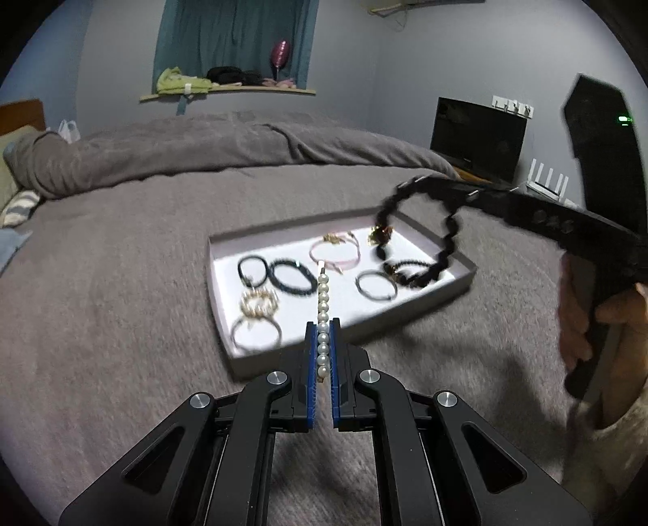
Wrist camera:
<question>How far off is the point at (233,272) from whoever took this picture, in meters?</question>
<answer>0.290 meters</answer>
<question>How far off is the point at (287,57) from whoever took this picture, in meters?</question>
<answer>1.975 meters</answer>
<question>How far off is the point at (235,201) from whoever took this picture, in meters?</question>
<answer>0.466 meters</answer>
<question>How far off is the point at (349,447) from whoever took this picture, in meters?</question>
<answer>0.135 meters</answer>
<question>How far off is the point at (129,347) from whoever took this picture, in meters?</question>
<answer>0.175 meters</answer>
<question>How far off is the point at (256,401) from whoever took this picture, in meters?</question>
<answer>0.064 meters</answer>
